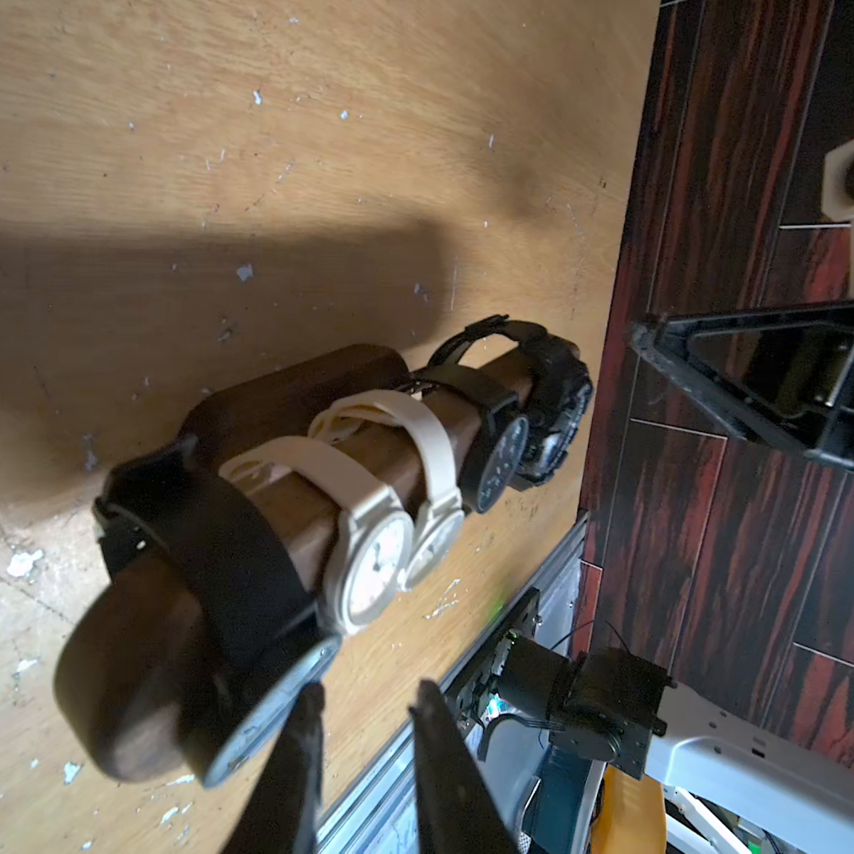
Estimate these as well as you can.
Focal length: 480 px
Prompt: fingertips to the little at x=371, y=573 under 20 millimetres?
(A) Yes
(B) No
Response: B

